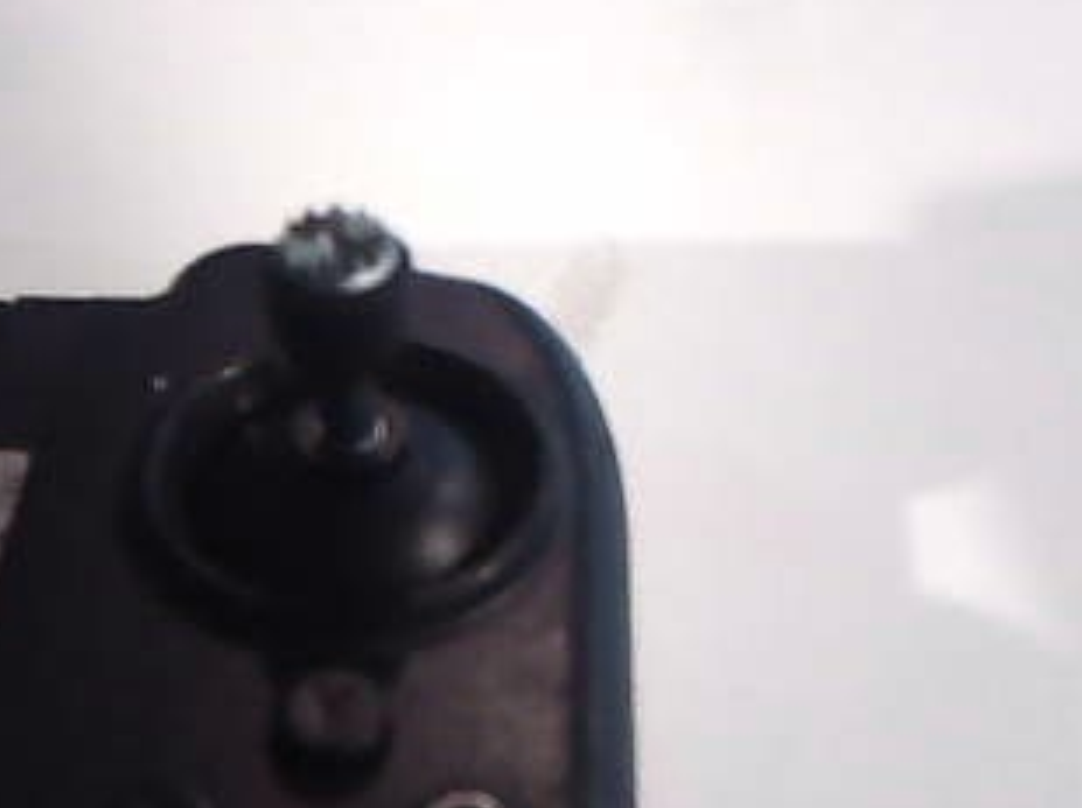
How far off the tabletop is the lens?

0.133 m.

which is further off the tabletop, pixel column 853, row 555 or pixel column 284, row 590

Pixel column 284, row 590.

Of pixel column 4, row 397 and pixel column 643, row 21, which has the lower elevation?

Pixel column 643, row 21.

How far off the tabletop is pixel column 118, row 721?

0.045 m.

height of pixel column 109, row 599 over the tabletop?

0.044 m.

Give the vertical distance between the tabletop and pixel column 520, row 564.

0.045 m.

